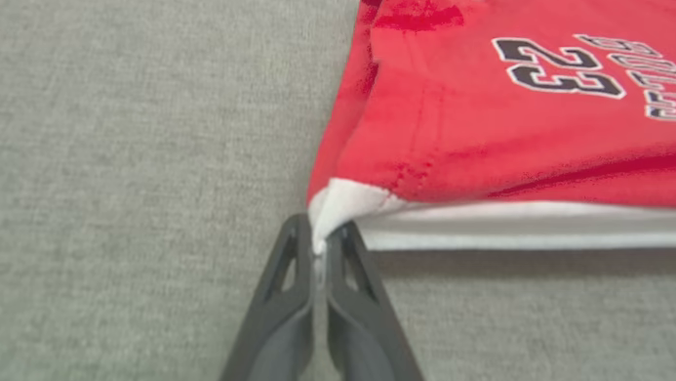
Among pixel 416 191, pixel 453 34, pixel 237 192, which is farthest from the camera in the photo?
pixel 453 34

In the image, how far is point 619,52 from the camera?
0.168 m

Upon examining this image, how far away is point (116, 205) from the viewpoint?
0.126m

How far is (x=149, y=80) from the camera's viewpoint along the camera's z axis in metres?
0.155

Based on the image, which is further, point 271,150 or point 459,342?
point 271,150

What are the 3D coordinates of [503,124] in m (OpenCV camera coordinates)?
(0.044, -0.017, 0.126)

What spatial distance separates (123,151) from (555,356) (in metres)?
0.130

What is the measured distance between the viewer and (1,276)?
111 millimetres

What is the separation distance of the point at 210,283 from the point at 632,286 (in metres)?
0.118

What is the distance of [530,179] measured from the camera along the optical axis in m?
0.119

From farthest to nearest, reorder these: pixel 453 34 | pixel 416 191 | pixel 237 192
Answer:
pixel 453 34
pixel 237 192
pixel 416 191

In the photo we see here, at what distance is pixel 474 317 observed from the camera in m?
0.124

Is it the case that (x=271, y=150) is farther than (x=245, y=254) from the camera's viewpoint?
Yes

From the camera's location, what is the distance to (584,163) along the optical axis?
0.401ft

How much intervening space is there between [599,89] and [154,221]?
0.440ft

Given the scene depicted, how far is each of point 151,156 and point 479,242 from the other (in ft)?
0.310

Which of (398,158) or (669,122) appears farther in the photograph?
(669,122)

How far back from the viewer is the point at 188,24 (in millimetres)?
177

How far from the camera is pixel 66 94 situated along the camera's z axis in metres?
0.147

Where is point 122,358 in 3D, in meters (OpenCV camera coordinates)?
(-0.048, 0.038, 0.105)

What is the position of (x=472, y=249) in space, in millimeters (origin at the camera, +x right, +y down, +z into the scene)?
(38, 17, 136)

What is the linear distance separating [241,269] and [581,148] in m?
0.093

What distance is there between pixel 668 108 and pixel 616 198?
0.134ft
